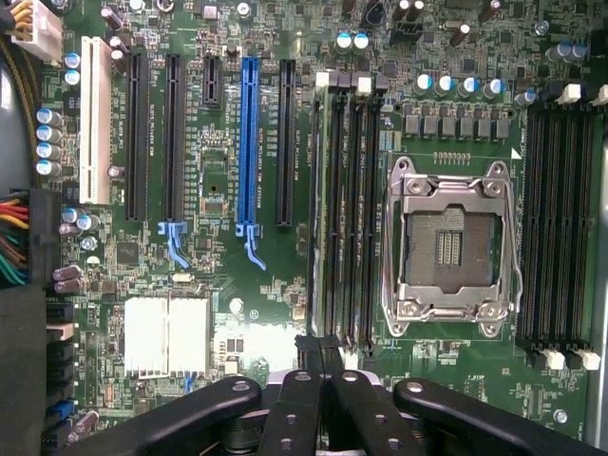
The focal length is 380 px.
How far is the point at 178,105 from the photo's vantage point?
204 mm

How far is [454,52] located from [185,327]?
217 millimetres

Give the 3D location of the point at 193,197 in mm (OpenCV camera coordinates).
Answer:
(-62, -20, 211)

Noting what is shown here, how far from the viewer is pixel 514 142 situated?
21.7 centimetres

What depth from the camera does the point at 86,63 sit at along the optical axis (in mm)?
192

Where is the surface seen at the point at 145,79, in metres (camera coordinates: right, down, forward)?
(-0.086, -0.084, 0.204)

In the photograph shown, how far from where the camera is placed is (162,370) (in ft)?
0.672

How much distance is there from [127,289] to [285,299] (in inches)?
3.53

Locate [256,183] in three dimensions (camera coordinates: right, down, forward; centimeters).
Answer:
(-2.6, -2.7, 21.2)

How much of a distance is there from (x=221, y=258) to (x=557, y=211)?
0.197m

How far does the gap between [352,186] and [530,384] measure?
0.161m

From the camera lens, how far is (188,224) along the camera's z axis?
211 mm

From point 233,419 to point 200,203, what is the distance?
140 mm

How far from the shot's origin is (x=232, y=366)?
0.704 ft

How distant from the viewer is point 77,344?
0.691 ft

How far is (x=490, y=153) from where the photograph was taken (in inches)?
8.53

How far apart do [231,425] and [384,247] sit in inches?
5.62

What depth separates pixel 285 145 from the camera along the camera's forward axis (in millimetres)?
210
